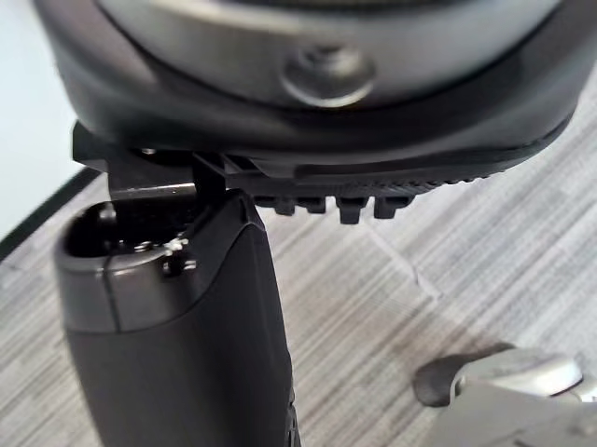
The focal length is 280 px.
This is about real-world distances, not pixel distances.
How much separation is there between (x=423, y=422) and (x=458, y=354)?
140mm

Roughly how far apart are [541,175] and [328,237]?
42.5 cm

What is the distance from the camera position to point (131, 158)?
61mm

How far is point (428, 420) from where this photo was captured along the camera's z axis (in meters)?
0.52

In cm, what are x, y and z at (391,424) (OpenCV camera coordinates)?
(16.3, 37.1, 52.8)

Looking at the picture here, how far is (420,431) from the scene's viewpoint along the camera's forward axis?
1.688 feet

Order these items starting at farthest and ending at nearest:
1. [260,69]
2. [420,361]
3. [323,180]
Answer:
[420,361]
[323,180]
[260,69]

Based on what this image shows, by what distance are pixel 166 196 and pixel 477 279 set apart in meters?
0.60

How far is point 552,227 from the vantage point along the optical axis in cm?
51.8

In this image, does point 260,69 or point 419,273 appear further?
point 419,273

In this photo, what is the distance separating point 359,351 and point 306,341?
0.11m

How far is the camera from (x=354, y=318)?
1.866 ft

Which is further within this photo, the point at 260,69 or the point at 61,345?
the point at 61,345

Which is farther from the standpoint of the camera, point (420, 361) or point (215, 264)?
point (420, 361)

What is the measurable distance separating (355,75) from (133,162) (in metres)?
0.05

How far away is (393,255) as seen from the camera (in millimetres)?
569

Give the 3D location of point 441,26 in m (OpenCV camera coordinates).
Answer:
(0.020, -0.029, 0.041)

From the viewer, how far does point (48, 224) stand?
716mm

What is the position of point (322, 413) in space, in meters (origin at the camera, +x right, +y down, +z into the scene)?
(0.036, 0.371, 0.558)

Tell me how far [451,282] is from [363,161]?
1.843 ft

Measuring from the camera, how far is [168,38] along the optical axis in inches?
1.73

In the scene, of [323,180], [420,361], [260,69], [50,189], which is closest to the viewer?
[260,69]

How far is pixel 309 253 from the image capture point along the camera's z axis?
608mm
